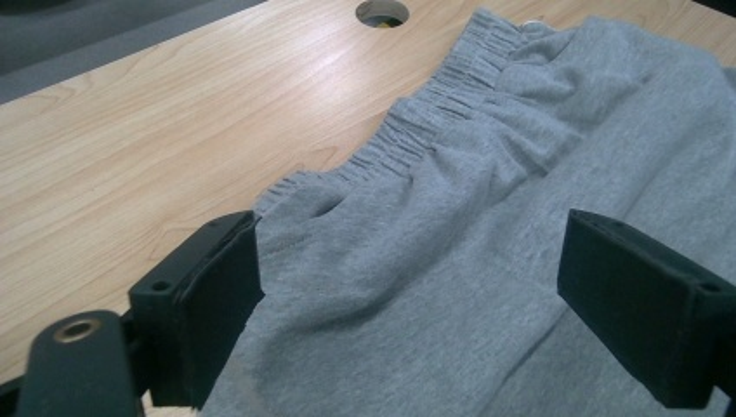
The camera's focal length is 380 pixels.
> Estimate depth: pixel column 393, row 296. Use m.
Its depth is about 0.172 m.
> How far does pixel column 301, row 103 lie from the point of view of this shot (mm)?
I'd say 278 mm.
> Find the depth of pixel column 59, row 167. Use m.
Close to 0.242 m.
